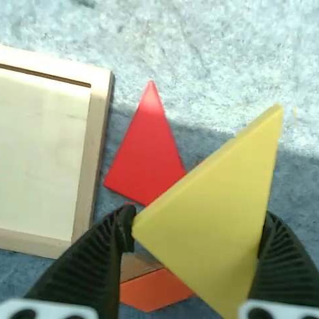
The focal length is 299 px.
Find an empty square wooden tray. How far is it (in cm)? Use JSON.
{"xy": [88, 173], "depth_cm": 17.5}
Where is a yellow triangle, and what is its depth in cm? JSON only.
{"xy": [220, 220], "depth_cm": 11.5}
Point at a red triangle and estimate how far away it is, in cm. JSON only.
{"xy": [147, 153], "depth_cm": 17.2}
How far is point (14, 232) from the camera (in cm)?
18.8
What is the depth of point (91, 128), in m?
0.168
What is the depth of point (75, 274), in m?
0.085
